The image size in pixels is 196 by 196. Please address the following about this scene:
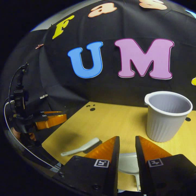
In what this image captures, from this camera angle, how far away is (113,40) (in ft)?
1.377

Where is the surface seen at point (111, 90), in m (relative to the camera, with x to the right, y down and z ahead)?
(0.098, -0.062, 0.633)

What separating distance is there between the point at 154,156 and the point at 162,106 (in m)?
0.406

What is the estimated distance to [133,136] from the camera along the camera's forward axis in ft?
1.242

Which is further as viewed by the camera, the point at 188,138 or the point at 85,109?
the point at 85,109

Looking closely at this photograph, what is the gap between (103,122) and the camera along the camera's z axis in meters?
0.544

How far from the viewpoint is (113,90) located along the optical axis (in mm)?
624

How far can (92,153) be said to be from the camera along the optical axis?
103 millimetres

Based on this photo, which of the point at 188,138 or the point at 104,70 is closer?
the point at 188,138

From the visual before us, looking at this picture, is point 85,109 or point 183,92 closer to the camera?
point 183,92

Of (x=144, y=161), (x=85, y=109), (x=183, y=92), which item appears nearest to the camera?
(x=144, y=161)

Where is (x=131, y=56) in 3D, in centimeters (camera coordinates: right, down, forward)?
(17.1, -27.5, 42.5)

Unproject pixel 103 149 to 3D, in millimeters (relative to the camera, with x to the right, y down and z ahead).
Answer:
(1, 89, 112)

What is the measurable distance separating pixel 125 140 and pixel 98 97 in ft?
1.498

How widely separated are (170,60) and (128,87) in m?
0.342

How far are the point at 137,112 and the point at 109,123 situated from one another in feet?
0.689

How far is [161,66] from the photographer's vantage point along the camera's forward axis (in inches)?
14.23

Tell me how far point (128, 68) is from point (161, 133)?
0.447 metres

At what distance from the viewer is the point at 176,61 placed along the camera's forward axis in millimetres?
292

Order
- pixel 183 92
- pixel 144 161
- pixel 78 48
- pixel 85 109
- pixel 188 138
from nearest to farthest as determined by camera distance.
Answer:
1. pixel 144 161
2. pixel 188 138
3. pixel 183 92
4. pixel 78 48
5. pixel 85 109

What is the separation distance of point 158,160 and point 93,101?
2.451 ft

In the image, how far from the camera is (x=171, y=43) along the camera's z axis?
24.8 centimetres

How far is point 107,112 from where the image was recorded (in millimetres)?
633
